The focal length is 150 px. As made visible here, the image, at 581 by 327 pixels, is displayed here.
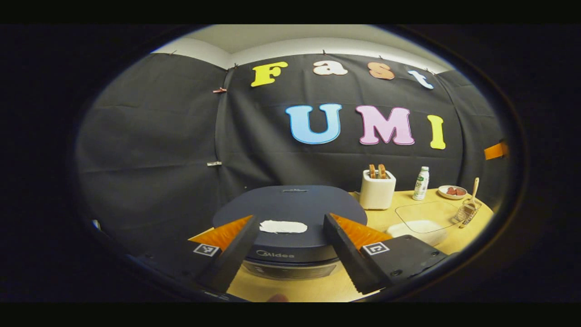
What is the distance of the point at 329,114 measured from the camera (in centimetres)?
78.9

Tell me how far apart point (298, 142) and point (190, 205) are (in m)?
0.856

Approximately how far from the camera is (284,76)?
2.715 feet

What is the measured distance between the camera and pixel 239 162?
0.985 metres

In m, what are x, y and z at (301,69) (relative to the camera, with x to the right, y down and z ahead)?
(0.076, -0.743, 0.789)

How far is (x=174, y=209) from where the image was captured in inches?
25.53

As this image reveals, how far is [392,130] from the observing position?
67.6 centimetres

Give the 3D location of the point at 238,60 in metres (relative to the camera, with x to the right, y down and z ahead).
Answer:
(-0.462, -1.067, 0.914)

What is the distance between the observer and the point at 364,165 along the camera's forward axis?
2.521 feet

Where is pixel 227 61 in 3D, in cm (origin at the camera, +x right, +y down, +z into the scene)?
(-59.6, -111.3, 94.0)

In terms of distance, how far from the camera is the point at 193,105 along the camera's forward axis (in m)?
0.755

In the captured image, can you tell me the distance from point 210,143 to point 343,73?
1071 mm

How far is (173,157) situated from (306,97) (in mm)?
922

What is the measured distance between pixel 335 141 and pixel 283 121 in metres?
0.348

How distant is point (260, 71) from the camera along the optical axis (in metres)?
0.864

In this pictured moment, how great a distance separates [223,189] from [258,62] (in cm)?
117.8

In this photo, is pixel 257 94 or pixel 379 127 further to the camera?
pixel 257 94

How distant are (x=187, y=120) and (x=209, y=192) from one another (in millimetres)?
591

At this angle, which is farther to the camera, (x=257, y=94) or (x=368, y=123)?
(x=257, y=94)

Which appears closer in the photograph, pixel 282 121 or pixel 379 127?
pixel 379 127

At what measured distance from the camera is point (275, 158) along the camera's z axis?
0.881m
